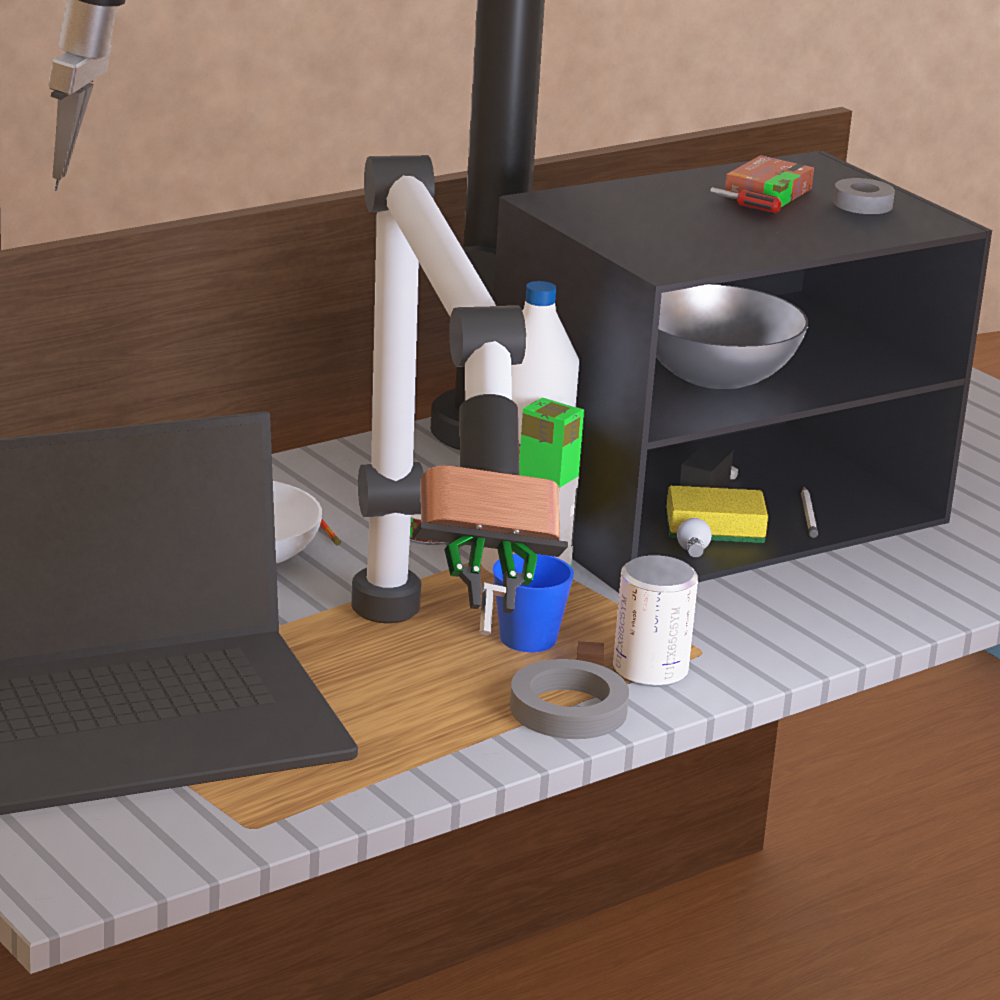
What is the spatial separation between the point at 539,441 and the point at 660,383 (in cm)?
22.0

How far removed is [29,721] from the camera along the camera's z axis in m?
2.439

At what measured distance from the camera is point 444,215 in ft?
10.376

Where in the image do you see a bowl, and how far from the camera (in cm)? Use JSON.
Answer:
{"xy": [727, 325], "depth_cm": 292.1}

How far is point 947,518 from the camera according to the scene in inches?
117.21

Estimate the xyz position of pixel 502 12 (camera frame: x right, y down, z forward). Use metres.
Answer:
(0.003, -0.526, 2.881)

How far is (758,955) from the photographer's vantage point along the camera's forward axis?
12.288 ft

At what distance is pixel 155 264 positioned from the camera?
2.941 metres

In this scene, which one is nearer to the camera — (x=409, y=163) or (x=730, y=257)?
(x=409, y=163)

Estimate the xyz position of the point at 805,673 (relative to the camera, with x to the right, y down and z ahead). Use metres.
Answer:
(0.302, 0.172, 2.640)

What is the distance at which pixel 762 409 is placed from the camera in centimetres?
278.9

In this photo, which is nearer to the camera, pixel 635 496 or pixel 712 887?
pixel 635 496

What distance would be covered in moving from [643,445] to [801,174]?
1.319ft

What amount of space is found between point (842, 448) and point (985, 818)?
3.941 ft

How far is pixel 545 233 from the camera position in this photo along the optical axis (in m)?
2.771

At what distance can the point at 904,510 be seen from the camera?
9.799ft

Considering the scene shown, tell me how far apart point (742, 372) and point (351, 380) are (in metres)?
0.578

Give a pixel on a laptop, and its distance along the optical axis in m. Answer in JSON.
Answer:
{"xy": [146, 616], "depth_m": 2.570}

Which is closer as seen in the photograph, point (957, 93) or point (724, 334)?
point (724, 334)
